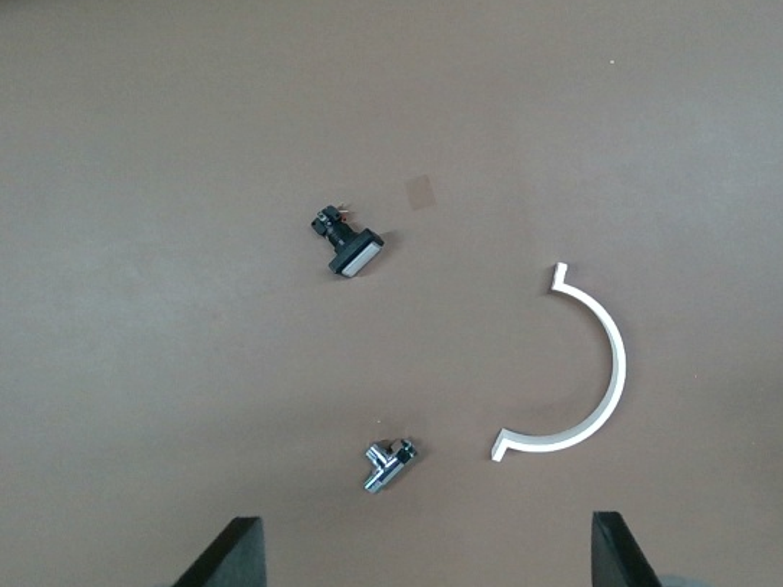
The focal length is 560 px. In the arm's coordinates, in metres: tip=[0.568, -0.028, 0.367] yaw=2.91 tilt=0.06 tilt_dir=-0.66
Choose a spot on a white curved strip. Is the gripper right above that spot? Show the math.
White curved strip: at (508, 440)
Going straight down, the gripper lands at: (477, 355)
Gap right in the image ~ 0.028 m
Gap up in the image ~ -0.080 m
Image right, in the arm's axes = (cos(yaw), sin(yaw)) = (cos(2.91), sin(2.91)) = (-0.973, 0.230)
Image up, in the arm's axes = (-sin(yaw), cos(yaw)) = (-0.230, -0.973)
Move = gap right * image right + gap up * image up = 0.028 * (-0.973, 0.230) + (-0.080) * (-0.230, -0.973) = (-0.009, 0.084) m
New position = tip + move = (0.568, -0.028) + (-0.009, 0.084) = (0.559, 0.056) m
Length of the move = sqrt((-0.009)**2 + 0.084**2) = 0.084 m
Lined up (within 0.02 m)? 0.084 >= 0.02, so no
